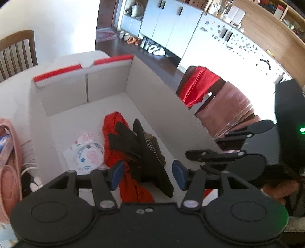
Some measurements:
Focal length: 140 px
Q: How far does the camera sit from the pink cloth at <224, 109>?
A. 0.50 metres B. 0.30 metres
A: A
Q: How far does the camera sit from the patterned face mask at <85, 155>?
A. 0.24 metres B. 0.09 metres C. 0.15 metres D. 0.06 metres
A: A
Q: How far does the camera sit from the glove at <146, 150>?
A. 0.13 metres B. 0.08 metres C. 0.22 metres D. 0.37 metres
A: C
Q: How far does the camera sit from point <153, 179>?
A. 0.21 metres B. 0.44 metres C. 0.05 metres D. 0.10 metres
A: A
